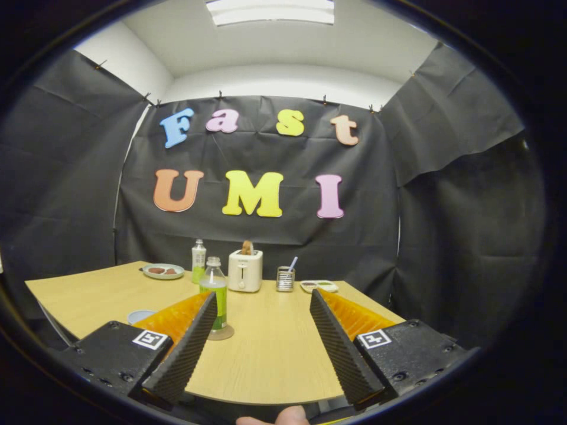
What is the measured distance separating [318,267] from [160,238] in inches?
36.12

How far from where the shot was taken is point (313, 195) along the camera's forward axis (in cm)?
102.7

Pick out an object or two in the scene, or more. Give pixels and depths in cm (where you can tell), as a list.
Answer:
- round coaster (223,333): 34.7 cm
- shallow tray (321,284)

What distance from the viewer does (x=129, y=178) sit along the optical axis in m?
0.968

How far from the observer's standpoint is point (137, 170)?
986mm

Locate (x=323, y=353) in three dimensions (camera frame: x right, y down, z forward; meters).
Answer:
(0.100, 0.351, 0.292)

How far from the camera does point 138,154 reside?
100.4cm

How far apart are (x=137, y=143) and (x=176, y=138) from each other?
13.81 inches

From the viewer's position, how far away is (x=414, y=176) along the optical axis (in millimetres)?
817

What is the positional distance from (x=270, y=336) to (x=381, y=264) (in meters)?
0.797

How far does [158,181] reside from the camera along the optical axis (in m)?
0.999

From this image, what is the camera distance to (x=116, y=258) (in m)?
0.886

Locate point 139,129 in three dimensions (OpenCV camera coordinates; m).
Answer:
(-1.114, -0.777, 1.035)

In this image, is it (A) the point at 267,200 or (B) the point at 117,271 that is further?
(A) the point at 267,200

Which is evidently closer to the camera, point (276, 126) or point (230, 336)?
point (230, 336)

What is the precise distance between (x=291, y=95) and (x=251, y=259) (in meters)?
1.359

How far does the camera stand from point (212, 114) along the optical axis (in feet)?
3.619

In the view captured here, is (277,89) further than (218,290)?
Yes
